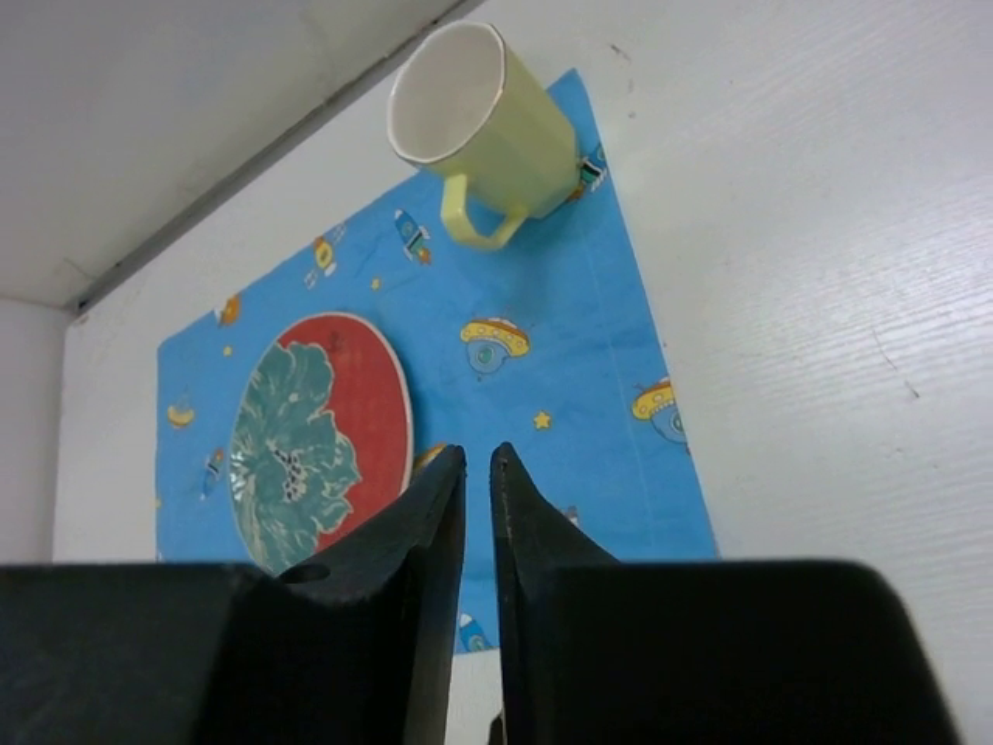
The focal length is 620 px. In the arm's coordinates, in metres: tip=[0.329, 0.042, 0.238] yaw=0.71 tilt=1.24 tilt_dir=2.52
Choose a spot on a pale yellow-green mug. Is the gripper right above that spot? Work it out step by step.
Pale yellow-green mug: at (453, 115)
Spot straight below the gripper: (729, 505)
Offset right in the picture ≈ -0.107 m
Offset up in the picture ≈ 0.229 m
Picture right, in the arm's axes = (cos(yaw), sin(yaw)) = (cos(0.71), sin(0.71)) = (0.758, 0.652)
Picture up, in the arm's axes = (-sin(yaw), cos(yaw)) = (-0.652, 0.758)
Move = offset right × picture right + offset up × picture up = -0.107 × (0.758, 0.652) + 0.229 × (-0.652, 0.758) = (-0.230, 0.104) m
New position = tip + move = (0.329, 0.042) + (-0.230, 0.104) = (0.099, 0.146) m
Length of the move = √((-0.230)² + 0.104²) = 0.252 m
Lined up (within 0.02 m)? 0.252 ≥ 0.02, so no
